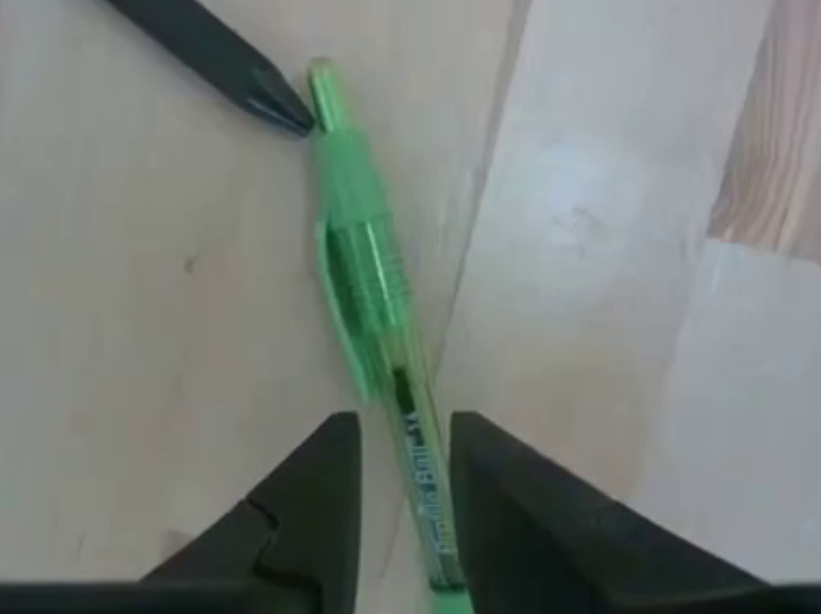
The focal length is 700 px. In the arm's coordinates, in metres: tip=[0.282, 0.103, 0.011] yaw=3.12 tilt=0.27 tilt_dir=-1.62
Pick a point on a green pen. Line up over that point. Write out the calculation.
Green pen: pixel (370, 284)
Where the gripper would land: (396, 409)
Error right in the picture ≈ -0.005 m
Error up in the picture ≈ 0.023 m
Picture right, in the arm's axes = (cos(yaw), sin(yaw)) = (cos(3.12), sin(3.12)) = (-1.000, 0.022)
Picture up, in the arm's axes = (-sin(yaw), cos(yaw)) = (-0.022, -1.000)
Move = error right × picture right + error up × picture up = -0.005 × (-1.000, 0.022) + 0.023 × (-0.022, -1.000) = (0.004, -0.023) m
Target = tip + move = (0.282, 0.103) + (0.004, -0.023) = (0.286, 0.080) m
Length of the move = √(0.004² + (-0.023)²) = 0.023 m
Lined up before the move (within 0.02 m)? 0.023 ≥ 0.02, so no
